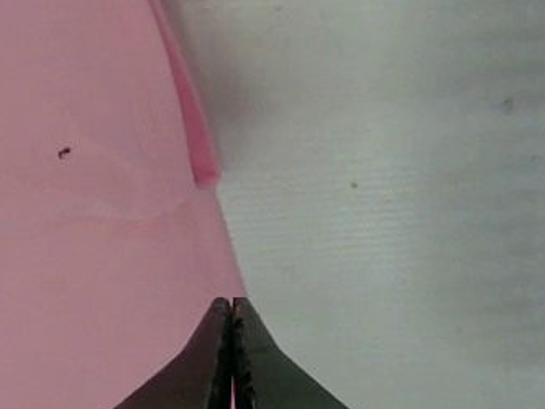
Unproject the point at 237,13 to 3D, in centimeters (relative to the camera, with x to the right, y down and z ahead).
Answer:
(-1.1, -5.9, 20.0)

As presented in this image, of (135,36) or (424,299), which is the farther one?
(424,299)

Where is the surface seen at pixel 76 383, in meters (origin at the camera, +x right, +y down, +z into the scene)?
(-0.077, 0.071, 0.249)

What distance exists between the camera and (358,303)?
0.778 ft

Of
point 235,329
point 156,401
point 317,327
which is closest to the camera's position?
point 156,401

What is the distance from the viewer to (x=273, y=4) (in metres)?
0.199

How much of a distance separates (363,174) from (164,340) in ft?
0.318

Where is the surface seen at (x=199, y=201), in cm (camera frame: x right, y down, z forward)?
(-2.5, -0.1, 22.3)

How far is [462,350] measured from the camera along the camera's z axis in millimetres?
244

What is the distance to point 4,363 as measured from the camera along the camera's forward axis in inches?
9.69

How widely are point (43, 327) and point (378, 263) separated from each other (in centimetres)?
12.7

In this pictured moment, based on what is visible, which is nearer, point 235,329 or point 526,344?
point 235,329

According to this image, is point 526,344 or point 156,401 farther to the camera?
point 526,344

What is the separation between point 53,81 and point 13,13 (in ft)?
0.076

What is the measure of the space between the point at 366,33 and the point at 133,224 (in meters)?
0.101

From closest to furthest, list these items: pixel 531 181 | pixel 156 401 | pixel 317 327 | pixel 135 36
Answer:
pixel 156 401
pixel 135 36
pixel 531 181
pixel 317 327

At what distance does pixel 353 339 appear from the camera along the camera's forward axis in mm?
243

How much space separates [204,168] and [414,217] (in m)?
0.074

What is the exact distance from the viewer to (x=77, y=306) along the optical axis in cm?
23.7

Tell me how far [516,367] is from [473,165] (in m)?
0.084

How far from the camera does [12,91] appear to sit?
0.203 m

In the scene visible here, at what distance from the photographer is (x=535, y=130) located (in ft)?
0.699

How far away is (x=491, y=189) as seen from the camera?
22.1cm
